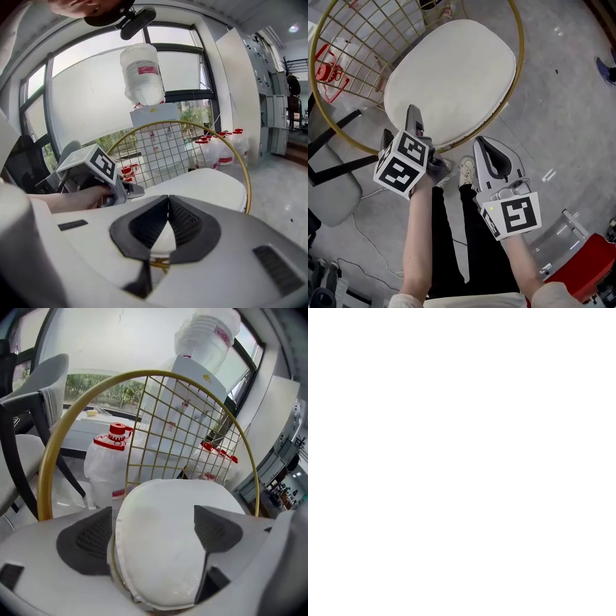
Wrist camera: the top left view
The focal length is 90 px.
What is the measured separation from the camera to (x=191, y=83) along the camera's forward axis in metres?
1.147

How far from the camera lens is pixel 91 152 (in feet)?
0.447

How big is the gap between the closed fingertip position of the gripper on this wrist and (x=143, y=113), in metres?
0.488

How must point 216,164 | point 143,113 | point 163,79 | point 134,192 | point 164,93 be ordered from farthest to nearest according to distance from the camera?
point 163,79 > point 216,164 > point 164,93 > point 143,113 > point 134,192

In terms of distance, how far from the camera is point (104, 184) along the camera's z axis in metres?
0.157

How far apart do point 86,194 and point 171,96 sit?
4.156ft

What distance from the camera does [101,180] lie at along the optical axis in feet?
0.450

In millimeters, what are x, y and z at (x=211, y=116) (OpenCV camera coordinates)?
(958, -636, 1289)

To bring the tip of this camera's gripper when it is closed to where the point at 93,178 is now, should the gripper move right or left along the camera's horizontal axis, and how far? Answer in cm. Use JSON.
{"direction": "left", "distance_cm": 11.5}

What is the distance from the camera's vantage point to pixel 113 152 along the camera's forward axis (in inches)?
50.62

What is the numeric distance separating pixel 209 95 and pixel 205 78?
33.1cm

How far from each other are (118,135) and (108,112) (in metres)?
0.343

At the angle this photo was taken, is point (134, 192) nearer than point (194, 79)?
Yes

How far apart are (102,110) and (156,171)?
1.129 m

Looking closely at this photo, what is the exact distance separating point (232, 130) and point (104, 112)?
1.786m

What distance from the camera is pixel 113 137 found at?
1253 millimetres

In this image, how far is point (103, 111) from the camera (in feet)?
3.594

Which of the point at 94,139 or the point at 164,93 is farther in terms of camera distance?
the point at 94,139

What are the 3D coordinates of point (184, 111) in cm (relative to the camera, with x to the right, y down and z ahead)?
(45.8, -66.2, 127.8)

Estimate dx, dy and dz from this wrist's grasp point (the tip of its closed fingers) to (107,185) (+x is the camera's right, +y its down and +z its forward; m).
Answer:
(-0.086, -0.001, 0.036)

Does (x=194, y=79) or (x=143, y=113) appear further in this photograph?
(x=194, y=79)

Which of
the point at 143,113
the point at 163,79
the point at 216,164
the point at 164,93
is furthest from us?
the point at 163,79

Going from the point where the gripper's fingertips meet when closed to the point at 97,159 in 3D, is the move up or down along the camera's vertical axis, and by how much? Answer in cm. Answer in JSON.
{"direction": "up", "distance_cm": 4.3}

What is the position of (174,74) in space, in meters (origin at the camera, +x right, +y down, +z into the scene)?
(0.268, -1.172, 1.052)

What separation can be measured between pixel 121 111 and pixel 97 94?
1.367 feet

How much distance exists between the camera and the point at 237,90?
68.5cm

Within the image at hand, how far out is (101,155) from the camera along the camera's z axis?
15.8 centimetres
